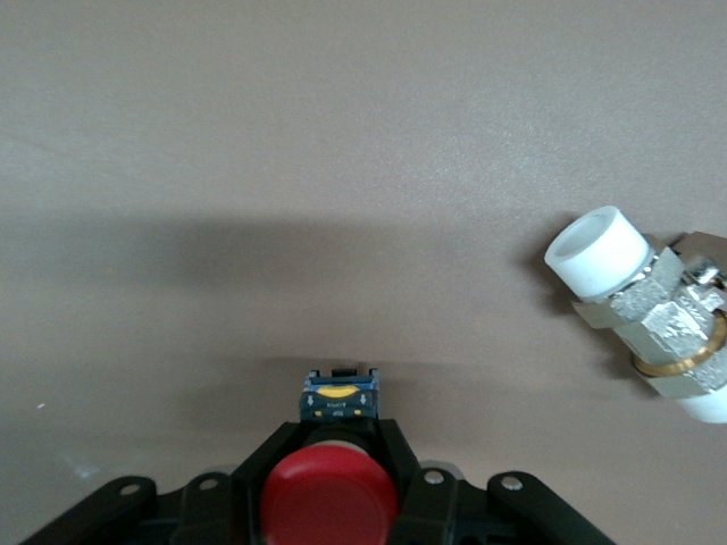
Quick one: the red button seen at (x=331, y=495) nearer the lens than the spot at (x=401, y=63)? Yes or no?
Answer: yes
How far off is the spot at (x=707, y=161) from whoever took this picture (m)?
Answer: 0.192
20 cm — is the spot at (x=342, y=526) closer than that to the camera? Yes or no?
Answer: yes
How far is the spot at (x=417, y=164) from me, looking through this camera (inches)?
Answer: 7.6
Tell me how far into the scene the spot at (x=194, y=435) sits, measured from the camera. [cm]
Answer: 21.3
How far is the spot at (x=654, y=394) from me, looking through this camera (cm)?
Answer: 20.9
